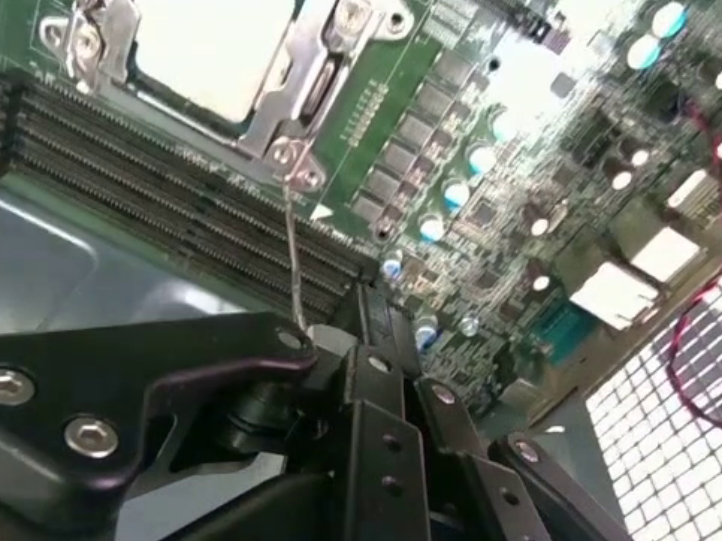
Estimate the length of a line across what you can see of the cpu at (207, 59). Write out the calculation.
Physical span ≈ 4.3 cm
Edges: (136, 59), (271, 59)
Span in pixels = 271 - 136 = 135 px
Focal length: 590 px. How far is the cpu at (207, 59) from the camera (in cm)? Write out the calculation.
Distance = focal length × physical span / span in pixels = 590 × 4.3 / 135 = 18.8 cm
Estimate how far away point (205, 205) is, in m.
0.219
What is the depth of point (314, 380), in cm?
11.6
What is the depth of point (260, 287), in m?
0.239
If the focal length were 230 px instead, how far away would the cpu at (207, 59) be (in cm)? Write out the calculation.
Distance = focal length × physical span / span in pixels = 230 × 4.3 / 135 = 7.3 cm
